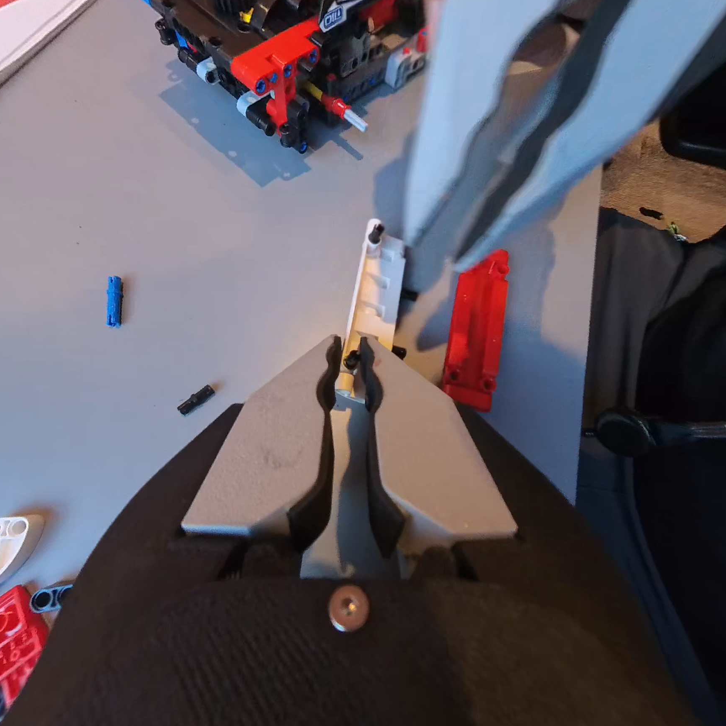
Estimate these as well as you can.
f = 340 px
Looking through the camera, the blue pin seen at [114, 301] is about 15.3 centimeters away.
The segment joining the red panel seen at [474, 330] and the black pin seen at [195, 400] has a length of 13.5 centimeters.
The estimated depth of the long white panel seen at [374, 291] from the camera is 16.8 centimeters.
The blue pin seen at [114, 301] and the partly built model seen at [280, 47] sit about 13.8 centimeters from each other.
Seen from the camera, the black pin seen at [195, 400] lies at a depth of 14.3 centimeters.
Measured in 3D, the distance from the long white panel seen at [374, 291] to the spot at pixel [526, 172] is 7.8 centimeters.
